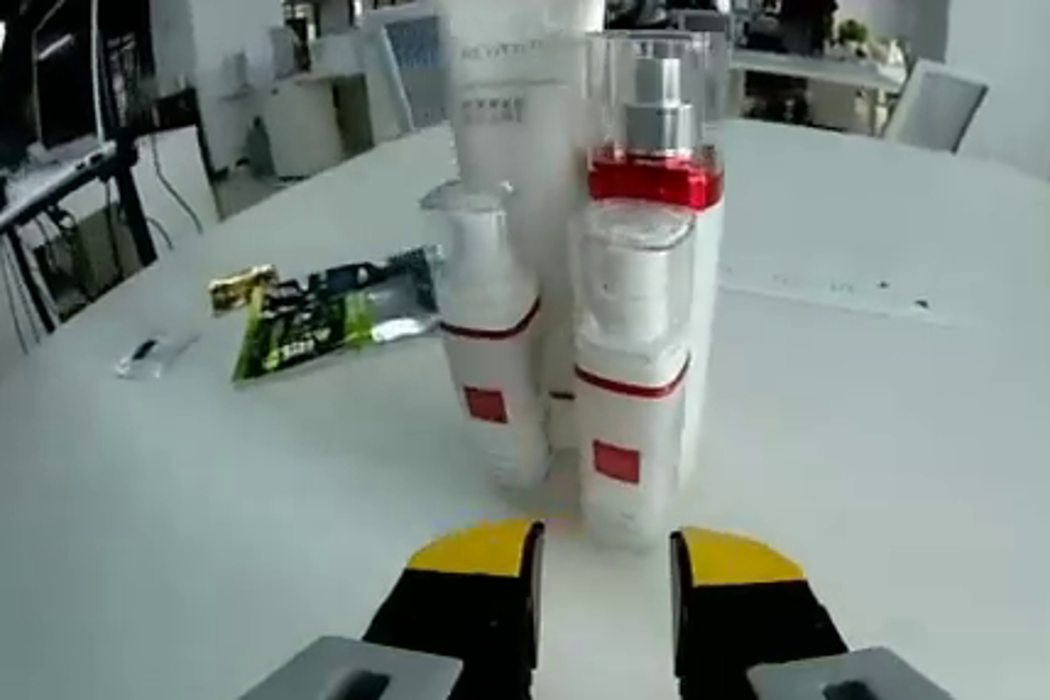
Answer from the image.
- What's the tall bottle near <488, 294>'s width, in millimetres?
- It measures about 32 mm.
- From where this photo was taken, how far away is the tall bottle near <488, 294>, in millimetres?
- Approximately 151 mm.
